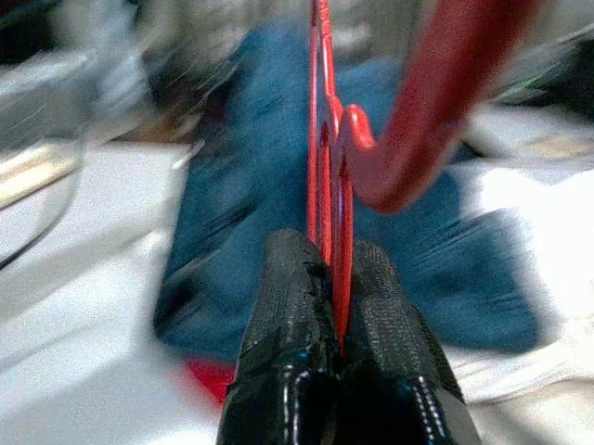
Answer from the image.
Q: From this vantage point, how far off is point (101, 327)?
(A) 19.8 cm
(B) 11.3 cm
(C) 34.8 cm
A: (C) 34.8 cm
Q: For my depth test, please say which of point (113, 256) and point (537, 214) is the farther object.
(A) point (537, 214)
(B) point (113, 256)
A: (B) point (113, 256)
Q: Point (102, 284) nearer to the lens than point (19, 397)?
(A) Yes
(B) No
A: (B) No
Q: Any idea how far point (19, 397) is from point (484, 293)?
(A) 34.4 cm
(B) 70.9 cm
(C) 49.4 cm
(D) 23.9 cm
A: (A) 34.4 cm
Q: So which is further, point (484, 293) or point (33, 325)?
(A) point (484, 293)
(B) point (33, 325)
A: (B) point (33, 325)
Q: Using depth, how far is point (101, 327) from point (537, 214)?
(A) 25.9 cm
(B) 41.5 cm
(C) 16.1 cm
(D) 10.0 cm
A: (B) 41.5 cm
